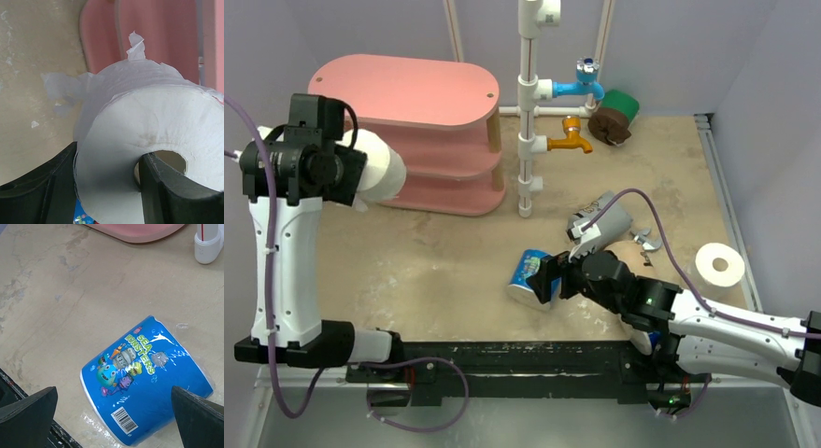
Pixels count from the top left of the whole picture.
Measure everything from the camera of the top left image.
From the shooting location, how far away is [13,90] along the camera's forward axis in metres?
0.442

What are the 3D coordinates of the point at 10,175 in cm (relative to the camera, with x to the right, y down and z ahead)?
(-23.8, 15.0, 48.0)

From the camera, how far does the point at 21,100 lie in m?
0.454

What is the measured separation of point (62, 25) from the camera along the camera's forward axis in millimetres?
460

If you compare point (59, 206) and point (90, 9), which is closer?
point (59, 206)

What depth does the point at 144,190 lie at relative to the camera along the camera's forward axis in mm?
110

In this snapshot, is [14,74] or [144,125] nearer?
[144,125]

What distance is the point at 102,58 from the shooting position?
0.503 metres

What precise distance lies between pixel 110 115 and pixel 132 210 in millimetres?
72

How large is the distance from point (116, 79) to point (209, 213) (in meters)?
0.100

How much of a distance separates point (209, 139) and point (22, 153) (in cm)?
45.8

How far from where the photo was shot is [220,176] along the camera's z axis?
13.3 cm

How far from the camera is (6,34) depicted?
412mm

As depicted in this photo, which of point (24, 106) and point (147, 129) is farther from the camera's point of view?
point (24, 106)

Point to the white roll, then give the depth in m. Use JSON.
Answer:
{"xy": [163, 135], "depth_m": 0.115}

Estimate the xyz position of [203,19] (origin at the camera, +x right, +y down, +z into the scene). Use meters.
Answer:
(0.089, -0.090, 0.191)

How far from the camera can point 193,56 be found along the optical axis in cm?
40.6

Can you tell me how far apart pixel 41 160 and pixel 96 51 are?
0.303 metres
